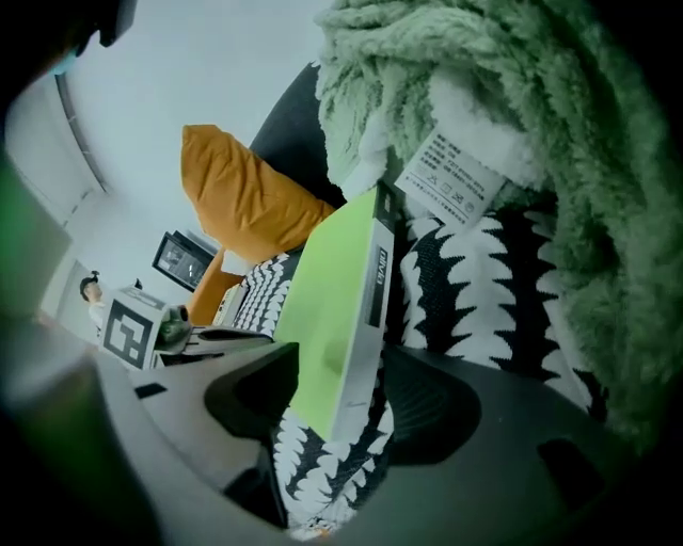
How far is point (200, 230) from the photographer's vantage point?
114.3 centimetres

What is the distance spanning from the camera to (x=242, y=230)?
0.260 metres

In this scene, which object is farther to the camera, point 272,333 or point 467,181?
point 272,333

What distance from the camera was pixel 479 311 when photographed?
0.080 meters

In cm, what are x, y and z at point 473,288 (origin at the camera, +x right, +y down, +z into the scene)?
(8.5, 1.4, 8.6)

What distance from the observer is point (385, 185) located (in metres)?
0.165

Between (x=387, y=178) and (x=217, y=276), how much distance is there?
77.1 cm

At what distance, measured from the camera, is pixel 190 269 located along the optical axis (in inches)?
44.74

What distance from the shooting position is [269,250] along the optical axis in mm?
338

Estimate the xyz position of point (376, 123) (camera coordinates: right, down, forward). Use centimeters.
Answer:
(3.2, -12.8, 11.4)

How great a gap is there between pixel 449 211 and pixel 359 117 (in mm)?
131

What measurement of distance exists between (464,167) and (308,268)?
19.8cm

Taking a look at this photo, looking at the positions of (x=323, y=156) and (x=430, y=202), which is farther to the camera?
(x=323, y=156)

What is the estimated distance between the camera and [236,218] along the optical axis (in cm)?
24.2

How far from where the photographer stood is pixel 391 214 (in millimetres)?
153

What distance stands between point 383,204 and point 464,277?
102 millimetres

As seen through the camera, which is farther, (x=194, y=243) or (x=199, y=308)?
(x=194, y=243)
